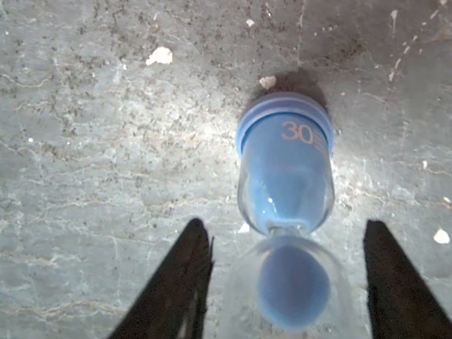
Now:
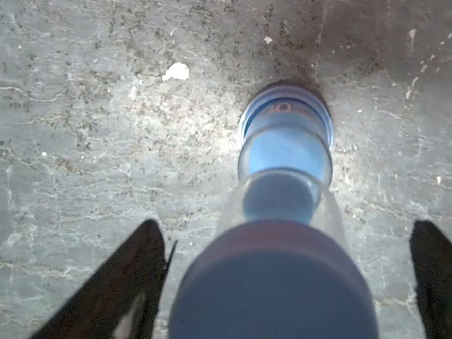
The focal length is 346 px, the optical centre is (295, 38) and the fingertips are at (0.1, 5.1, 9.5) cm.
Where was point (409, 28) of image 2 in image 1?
[391, 9]
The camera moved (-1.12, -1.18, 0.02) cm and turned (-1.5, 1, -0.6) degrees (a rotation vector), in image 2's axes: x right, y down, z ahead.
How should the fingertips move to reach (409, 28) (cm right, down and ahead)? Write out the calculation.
Match in image 1: (391, 9)
Lens distortion: small
Without the rotation = (391, 9) rotated by (1.5, -1, 0.6) degrees = (385, 1)
Parallax in y = 1 - 28 = -27 px
Pixels from centre = 1 - 38 = -37 px
Depth = (focal length * move down - pixels from centre * move ahead) / parallax = (346 * (-1.18) - (-37) * 0.02) / (-27) = (-408.28 - (-0.74)) / (-27) = -407.54 / (-27) = 15.1 cm
Right of the camera = (x - centre x) * depth / focal length = (409 - 295) * 15.1 / 346 = 5.0 cm
Down from the camera = (y - centre y) * depth / focal length = (28 - 38) * 15.1 / 346 = -0.4 cm
From the fingertips = (right, down, depth) - fingertips = (5.0, -0.4, 15.1) - (0.1, 5.1, 9.5) = (4.9, -5.5, 5.6) cm
Between the fingers? no
